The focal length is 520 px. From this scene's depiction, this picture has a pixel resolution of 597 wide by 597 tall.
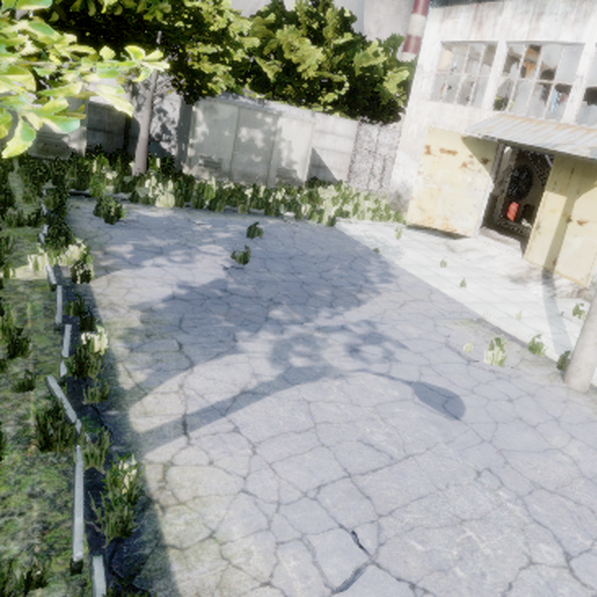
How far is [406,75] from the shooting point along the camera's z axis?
97.7 feet

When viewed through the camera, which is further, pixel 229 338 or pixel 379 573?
pixel 229 338

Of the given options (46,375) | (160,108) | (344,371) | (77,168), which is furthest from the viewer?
(160,108)

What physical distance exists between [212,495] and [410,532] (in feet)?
6.83

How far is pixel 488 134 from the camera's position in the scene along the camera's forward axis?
688 inches

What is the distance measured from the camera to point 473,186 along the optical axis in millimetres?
19662

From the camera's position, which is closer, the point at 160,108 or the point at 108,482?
the point at 108,482

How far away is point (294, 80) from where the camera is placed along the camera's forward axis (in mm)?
25863

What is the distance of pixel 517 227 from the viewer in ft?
84.5

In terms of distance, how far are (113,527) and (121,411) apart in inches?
77.6

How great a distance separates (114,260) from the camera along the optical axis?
11.8m

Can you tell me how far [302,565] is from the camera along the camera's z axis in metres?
4.99

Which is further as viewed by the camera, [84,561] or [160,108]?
[160,108]

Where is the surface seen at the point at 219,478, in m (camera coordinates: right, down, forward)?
(-0.79, 1.91, 5.93)

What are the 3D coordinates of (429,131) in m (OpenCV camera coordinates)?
(5.14, -6.51, 19.33)

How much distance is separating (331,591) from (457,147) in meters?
17.9

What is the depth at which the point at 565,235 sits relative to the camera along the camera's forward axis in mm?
16387

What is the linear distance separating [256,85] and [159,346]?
23.3 m

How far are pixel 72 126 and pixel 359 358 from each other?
7605mm

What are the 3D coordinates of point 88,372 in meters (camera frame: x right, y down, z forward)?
(-2.65, 0.94, 7.43)

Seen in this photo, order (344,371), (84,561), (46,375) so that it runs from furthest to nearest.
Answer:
(344,371) > (46,375) > (84,561)

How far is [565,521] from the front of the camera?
5.94 m

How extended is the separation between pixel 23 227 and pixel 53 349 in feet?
19.5
